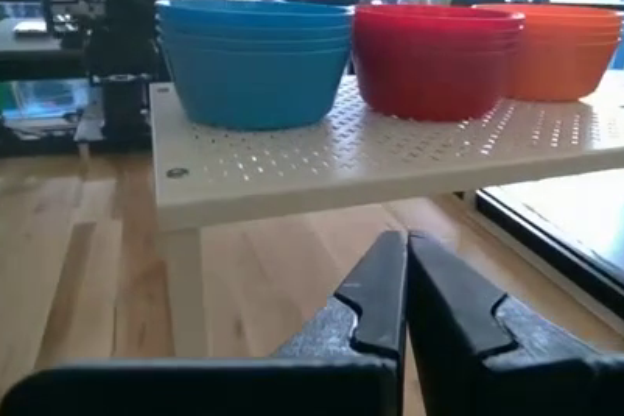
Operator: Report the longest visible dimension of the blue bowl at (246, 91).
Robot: 9.0 centimetres
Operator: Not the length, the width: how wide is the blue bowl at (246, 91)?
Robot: 4.2 centimetres
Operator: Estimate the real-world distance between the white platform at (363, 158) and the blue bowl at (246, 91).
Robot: 6.9 centimetres
